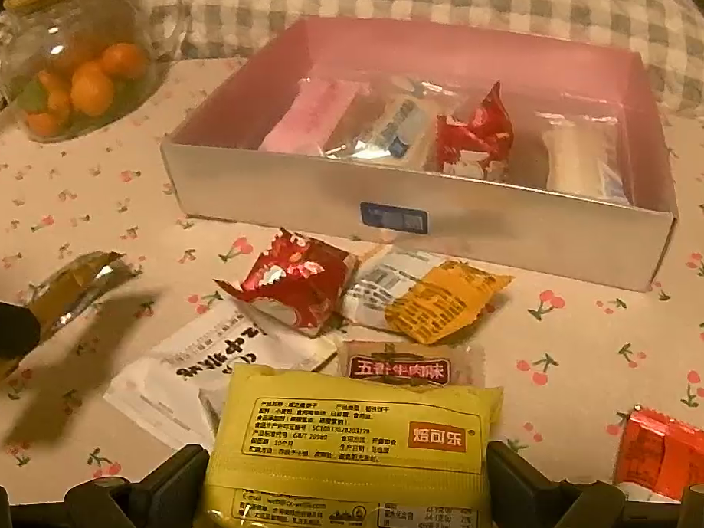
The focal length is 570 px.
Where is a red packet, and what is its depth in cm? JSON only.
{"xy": [295, 283], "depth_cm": 21.1}
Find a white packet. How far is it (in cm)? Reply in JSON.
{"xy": [167, 390], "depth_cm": 20.7}
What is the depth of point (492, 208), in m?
0.241
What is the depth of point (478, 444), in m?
0.128
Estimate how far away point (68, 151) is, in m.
0.399
